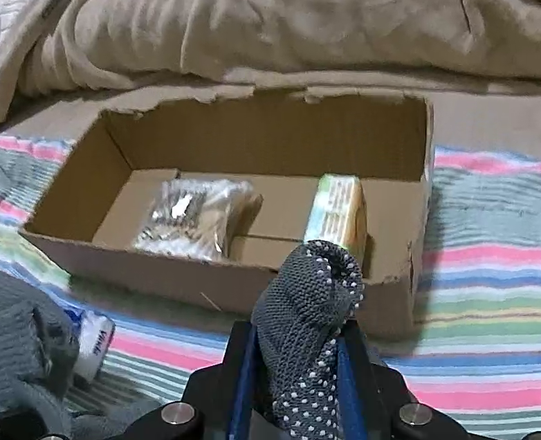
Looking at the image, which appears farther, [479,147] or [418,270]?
[479,147]

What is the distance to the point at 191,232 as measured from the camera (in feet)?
0.824

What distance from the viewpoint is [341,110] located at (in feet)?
0.813

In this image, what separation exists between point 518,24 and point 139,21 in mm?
427

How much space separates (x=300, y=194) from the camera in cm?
29.0

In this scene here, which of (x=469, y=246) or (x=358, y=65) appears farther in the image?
(x=358, y=65)

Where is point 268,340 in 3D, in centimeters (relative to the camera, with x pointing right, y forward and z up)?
(-0.1, 11.2, -3.3)

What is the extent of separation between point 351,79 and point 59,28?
0.428m

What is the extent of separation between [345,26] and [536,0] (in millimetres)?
193

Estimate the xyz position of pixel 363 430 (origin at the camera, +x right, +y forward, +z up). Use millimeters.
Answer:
(18, 74, -41)

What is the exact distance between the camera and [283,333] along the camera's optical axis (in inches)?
4.30

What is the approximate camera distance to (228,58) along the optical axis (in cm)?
46.8

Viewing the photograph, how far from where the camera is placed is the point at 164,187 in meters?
0.285

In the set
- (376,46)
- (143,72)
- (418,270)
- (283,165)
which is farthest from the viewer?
(143,72)

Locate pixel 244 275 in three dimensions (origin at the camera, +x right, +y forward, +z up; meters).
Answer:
(-0.012, 0.189, -0.025)

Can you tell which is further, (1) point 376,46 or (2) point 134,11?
(2) point 134,11

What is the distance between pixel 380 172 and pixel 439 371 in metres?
0.135

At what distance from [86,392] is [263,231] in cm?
15.7

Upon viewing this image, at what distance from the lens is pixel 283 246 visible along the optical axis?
0.879 feet

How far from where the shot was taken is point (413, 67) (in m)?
0.397

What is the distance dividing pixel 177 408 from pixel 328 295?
0.046 m

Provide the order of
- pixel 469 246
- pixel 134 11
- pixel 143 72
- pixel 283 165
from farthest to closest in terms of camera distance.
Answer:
pixel 143 72 > pixel 134 11 > pixel 283 165 > pixel 469 246

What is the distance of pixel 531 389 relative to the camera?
0.157 meters
